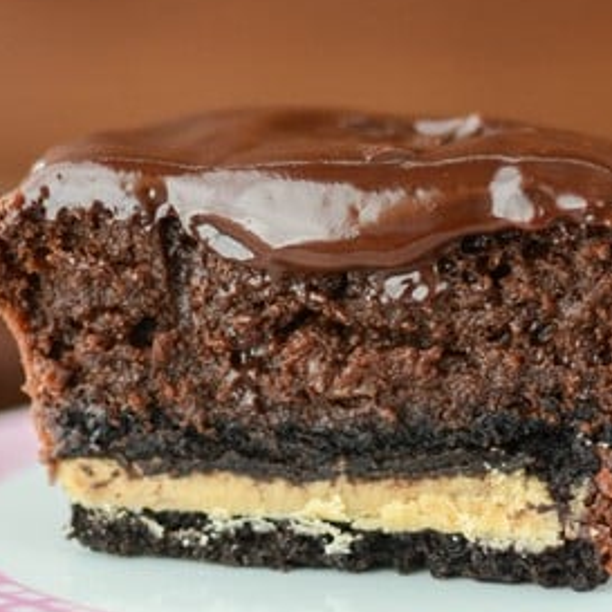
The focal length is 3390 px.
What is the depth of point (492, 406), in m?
0.282
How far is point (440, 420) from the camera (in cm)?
28.4
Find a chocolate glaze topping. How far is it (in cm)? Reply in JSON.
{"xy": [350, 184], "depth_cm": 27.3}
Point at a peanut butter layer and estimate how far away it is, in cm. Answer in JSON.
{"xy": [344, 501], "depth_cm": 28.6}
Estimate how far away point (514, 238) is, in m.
0.275
